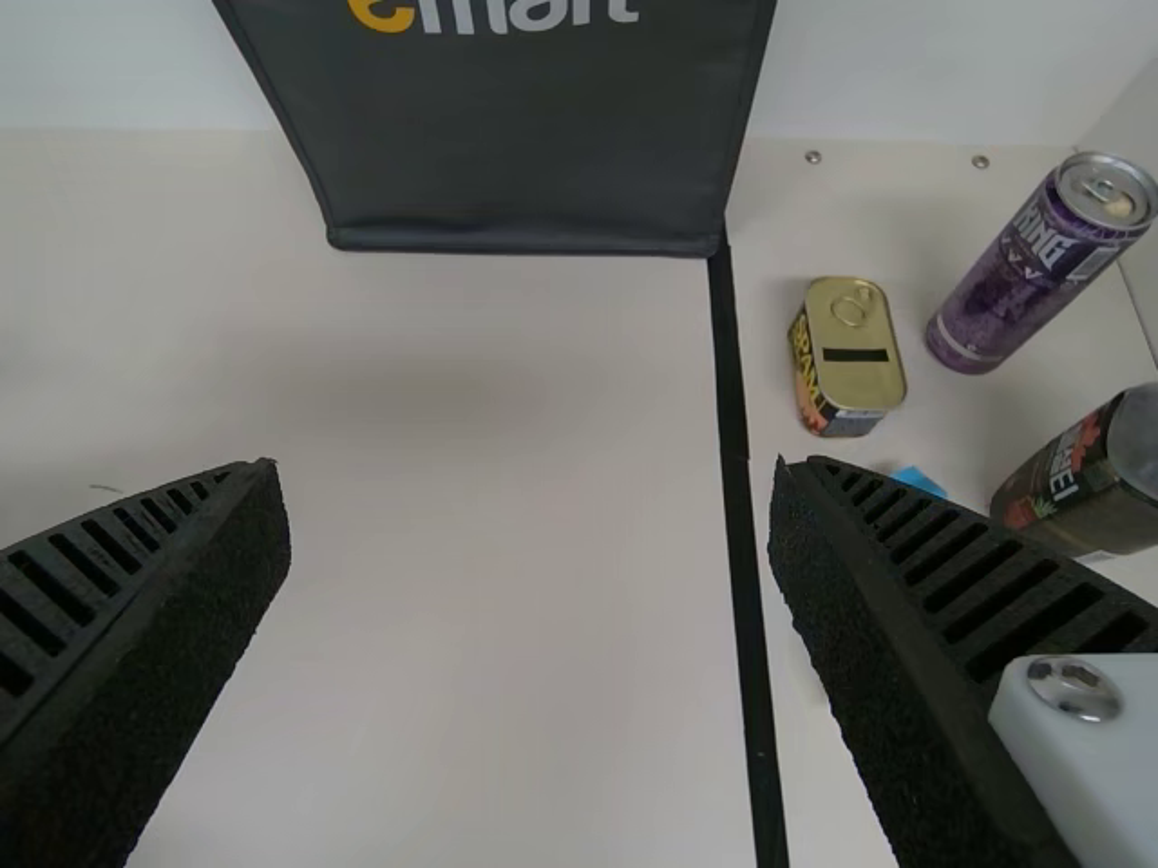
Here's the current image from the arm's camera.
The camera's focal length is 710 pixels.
Does a 3 cm opening suffice to grasp the tin near (851, 371) across its width? Return a boolean.
False
Guess how far the purple can is from the lens. In centimetres, please. No need to be exact. Number only.
38
Tell me the actual length of the tin near (851, 371). In centimetres, please. No need to be exact. Number only.
11
